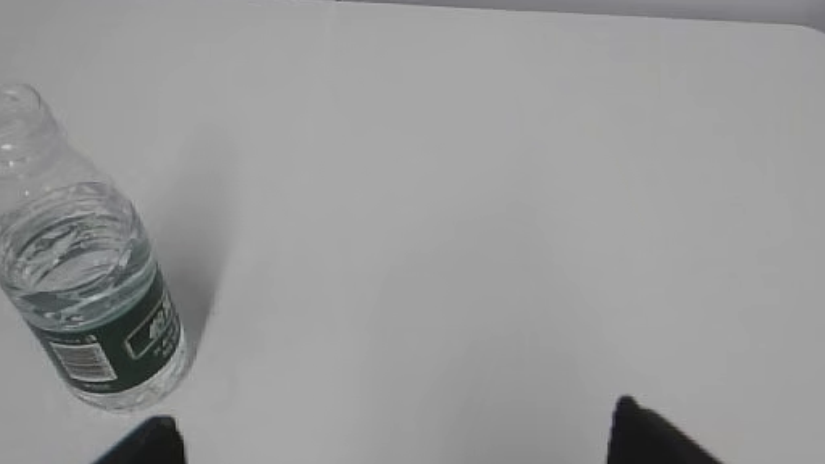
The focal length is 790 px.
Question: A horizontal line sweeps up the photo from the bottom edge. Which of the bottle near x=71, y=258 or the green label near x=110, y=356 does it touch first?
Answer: the green label

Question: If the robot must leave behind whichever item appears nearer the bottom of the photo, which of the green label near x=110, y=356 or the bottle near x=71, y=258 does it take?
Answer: the bottle

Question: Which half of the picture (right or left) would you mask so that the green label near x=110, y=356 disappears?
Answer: left

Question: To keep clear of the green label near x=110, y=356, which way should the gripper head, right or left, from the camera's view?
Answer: right

